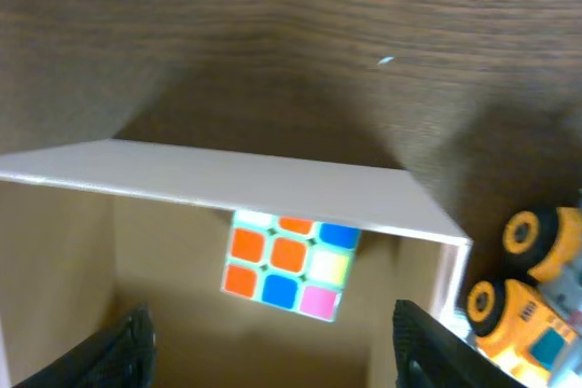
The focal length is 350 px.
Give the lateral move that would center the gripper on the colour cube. 1.2 cm right
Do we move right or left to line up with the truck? Right
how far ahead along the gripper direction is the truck 4.5 cm
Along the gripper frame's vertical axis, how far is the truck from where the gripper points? 4.5 cm down
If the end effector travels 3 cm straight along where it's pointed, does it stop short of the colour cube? Yes
